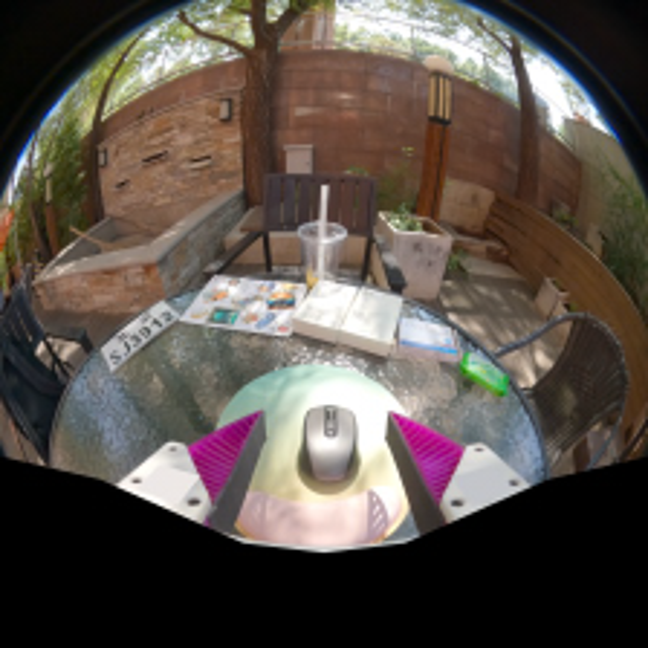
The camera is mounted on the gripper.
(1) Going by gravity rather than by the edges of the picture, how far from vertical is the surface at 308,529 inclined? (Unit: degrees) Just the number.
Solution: 87
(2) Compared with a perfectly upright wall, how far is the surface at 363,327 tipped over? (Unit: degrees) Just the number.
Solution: 89
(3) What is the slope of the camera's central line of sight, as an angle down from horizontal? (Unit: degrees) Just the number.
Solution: 42
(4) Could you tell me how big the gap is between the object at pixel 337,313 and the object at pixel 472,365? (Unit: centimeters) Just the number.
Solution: 11.0
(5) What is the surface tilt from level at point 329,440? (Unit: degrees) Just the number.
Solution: 11
